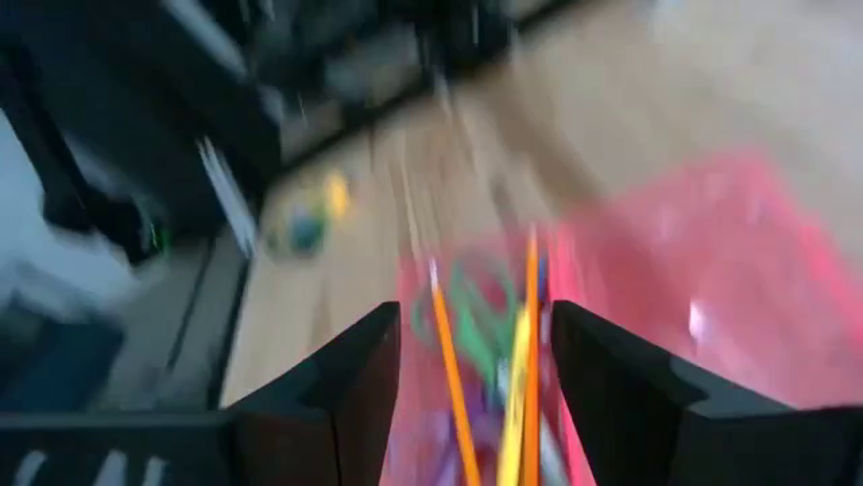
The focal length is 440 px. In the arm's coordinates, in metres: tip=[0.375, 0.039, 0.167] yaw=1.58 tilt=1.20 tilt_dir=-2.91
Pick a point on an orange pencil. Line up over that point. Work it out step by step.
Orange pencil: at (453, 380)
Going straight down, the gripper lands: below the image
Offset right in the image ≈ -0.094 m
Offset up in the image ≈ 0.083 m
Image right, in the arm's axes = (cos(yaw), sin(yaw)) = (cos(1.58), sin(1.58)) = (-0.009, 1.000)
Image up, in the arm's axes = (-sin(yaw), cos(yaw)) = (-1.000, -0.009)
Move = offset right · image right + offset up · image up = -0.094 · (-0.009, 1.000) + 0.083 · (-1.000, -0.009) = (-0.082, -0.095) m
Goal = tip + move = (0.375, 0.039) + (-0.082, -0.095) = (0.293, -0.056) m
Distance to move = √((-0.082)² + (-0.095)²) = 0.125 m
Already lined up (within 0.02 m)? 0.125 ≥ 0.02, so no
